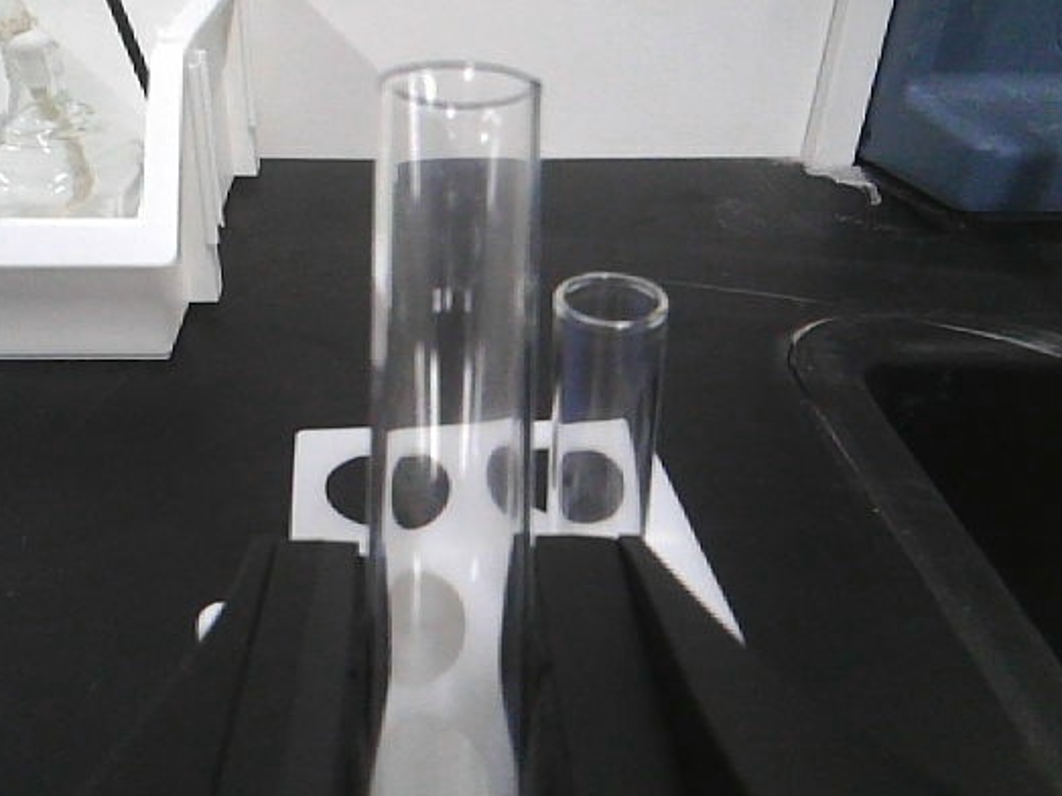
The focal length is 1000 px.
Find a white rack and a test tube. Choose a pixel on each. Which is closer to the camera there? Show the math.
White rack: at (606, 506), depth ≈ 19.3 cm
Test tube: at (453, 433), depth ≈ 10.7 cm
Compare the depths: 10.7 < 19.3
Answer: test tube
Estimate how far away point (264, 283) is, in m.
0.445
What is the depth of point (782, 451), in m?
0.352
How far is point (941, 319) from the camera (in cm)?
43.2
